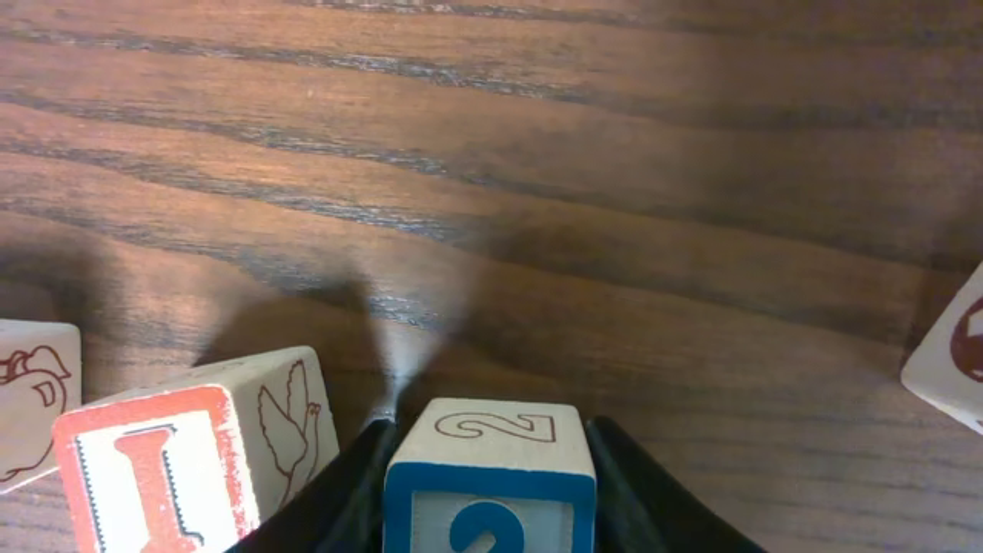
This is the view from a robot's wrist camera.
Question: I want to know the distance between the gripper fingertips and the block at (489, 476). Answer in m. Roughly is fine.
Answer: Measured at the fingertips, my distance to the block at (489, 476) is 0.03 m.

